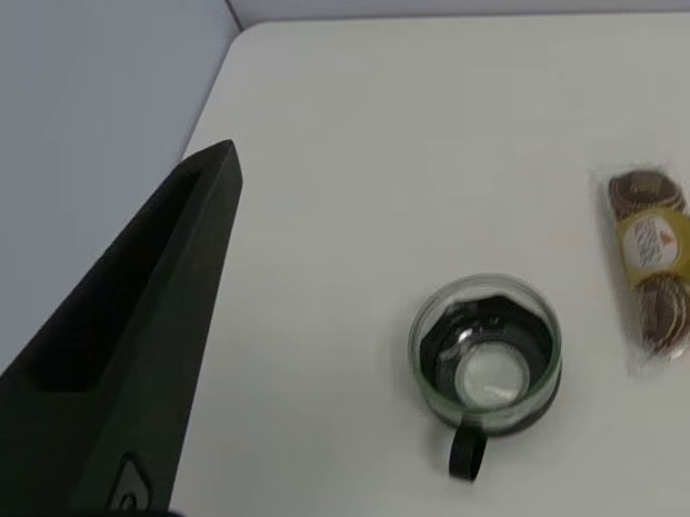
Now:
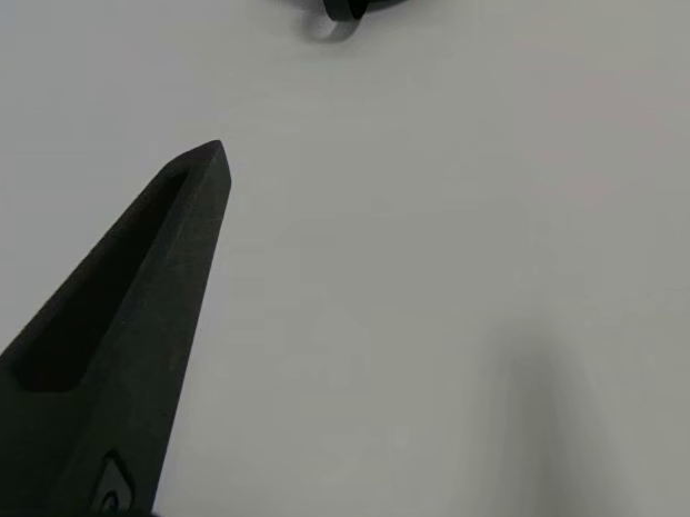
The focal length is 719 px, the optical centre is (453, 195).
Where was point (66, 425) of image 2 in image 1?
on the gripper
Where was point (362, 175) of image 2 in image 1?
out of view
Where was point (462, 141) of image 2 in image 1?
out of view
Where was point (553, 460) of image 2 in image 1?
out of view
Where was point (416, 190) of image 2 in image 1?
out of view
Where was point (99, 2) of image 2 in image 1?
[261, 368]
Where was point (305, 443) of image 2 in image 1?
out of view
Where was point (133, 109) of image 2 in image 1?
out of view
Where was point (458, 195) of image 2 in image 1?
out of view
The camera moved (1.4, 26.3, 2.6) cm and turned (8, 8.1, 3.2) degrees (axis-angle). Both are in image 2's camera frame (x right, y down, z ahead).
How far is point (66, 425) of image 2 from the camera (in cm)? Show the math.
Same point in image 1: it moves with the camera, so can't triangulate
Depth by eye ≈ 6.8 cm
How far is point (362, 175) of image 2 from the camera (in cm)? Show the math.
Same point in image 1: out of view, so can't triangulate
Depth by eye ≈ 25.8 cm
